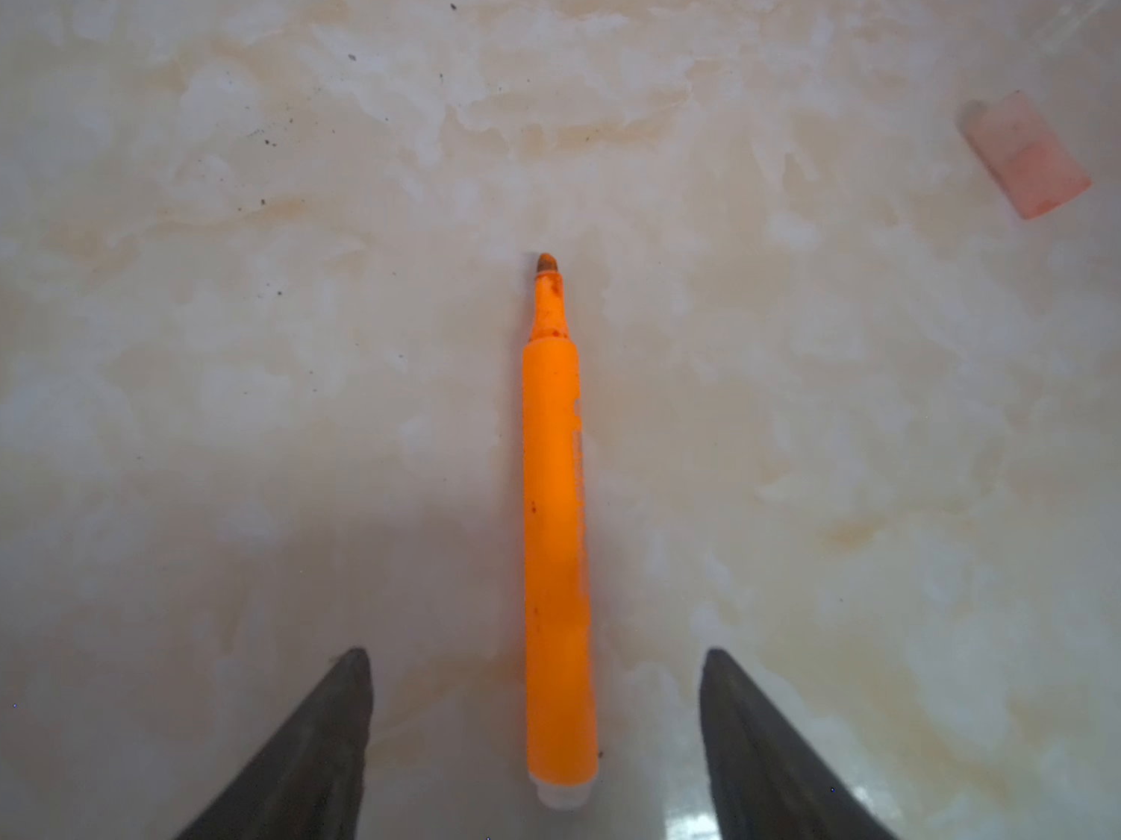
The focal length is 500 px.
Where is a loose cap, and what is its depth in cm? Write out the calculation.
Pixel: (1029, 158)
Opposite edges: (990, 105), (1060, 204)
Apparent size = sqrt((1060 - 990)^2 + (204 - 105)^2) = 121 px
Actual size: about 3.7 cm
Distance from the camera = focal length * actual size / apparent size = 500 * 3.7 / 121 = 15.3 cm
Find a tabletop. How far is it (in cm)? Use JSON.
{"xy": [145, 333], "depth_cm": 13.7}
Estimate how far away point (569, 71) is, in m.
0.17
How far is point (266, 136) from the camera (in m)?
0.15
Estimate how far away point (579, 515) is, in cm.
12.0
